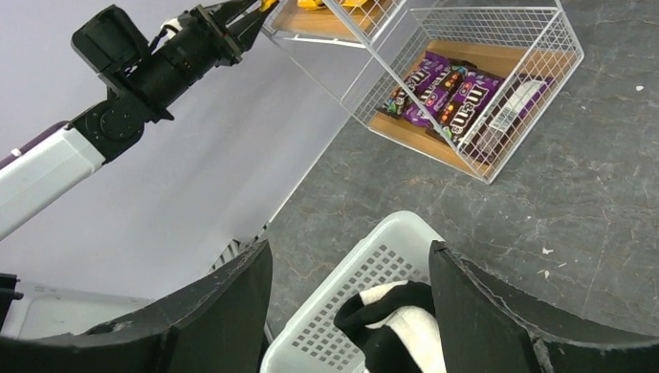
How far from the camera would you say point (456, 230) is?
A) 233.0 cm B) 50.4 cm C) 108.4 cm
B
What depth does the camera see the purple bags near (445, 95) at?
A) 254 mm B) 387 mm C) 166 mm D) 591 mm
D
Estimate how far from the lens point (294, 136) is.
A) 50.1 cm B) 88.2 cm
B
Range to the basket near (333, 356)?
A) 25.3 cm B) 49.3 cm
B
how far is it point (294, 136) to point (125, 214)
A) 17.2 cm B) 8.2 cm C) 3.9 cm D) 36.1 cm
D
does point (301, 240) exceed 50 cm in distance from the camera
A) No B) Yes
B
